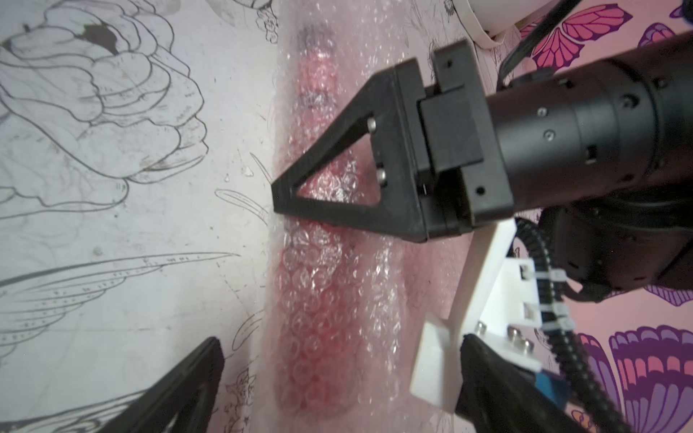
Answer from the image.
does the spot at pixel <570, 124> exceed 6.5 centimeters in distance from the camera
yep
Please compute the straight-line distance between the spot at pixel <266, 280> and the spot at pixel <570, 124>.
approximately 16.9 centimeters
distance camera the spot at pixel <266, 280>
approximately 15.9 centimeters
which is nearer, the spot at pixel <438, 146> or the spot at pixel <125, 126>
the spot at pixel <438, 146>
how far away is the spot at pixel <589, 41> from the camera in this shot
approximately 48.8 centimeters
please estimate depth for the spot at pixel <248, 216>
approximately 15.8 centimeters
